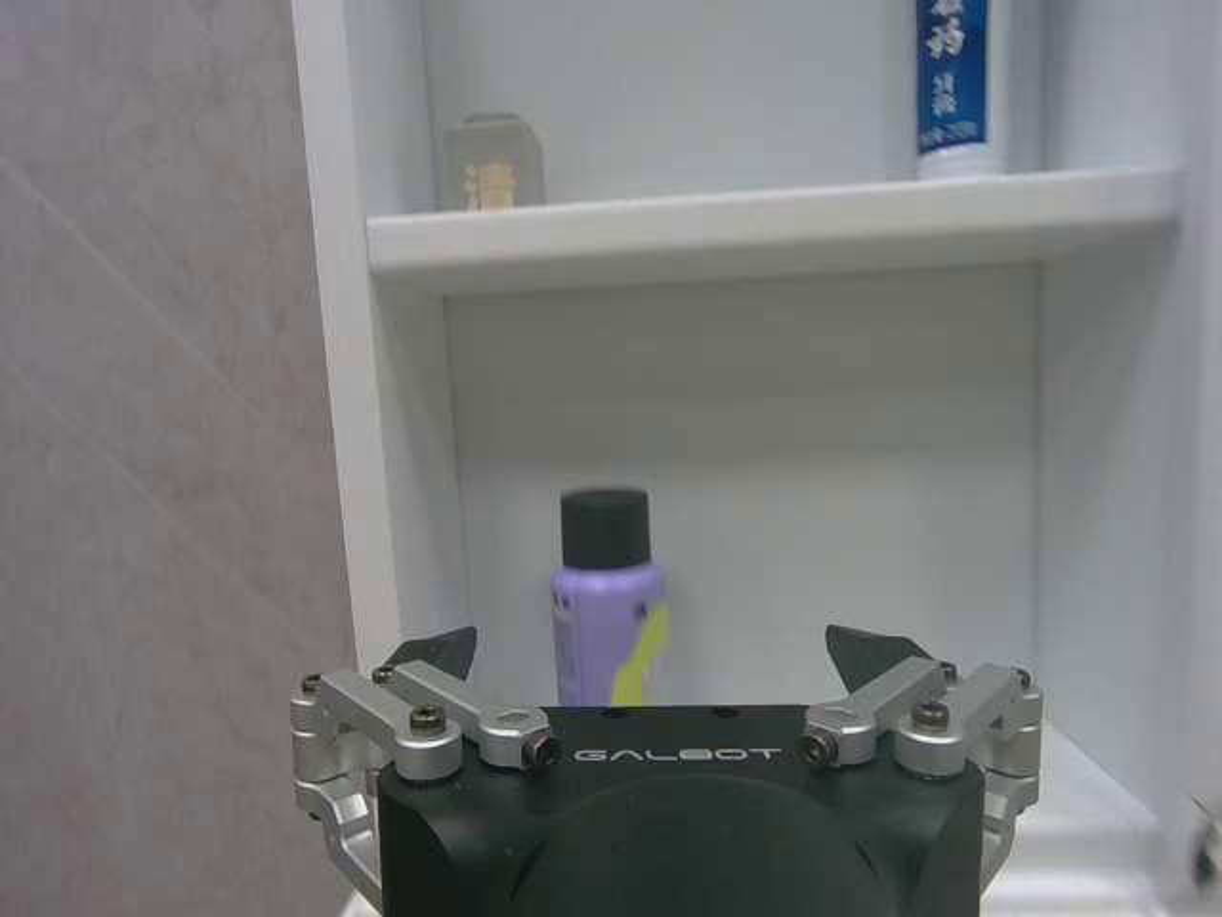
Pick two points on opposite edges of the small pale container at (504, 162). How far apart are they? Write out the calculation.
Actual span: about 3.6 cm
Endpoints: (445, 162), (541, 162)
Span in the image = 541 - 445 = 96 px
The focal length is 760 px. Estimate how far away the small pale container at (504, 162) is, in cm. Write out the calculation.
Distance from the camera = focal length * actual span / span in the image = 760 * 3.6 / 96 = 28.5 cm
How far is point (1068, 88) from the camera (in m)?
0.291
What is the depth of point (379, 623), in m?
0.263
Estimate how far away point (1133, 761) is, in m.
0.272
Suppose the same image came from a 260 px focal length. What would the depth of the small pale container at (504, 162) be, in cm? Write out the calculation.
Distance from the camera = focal length * actual span / span in the image = 260 * 3.6 / 96 = 9.8 cm
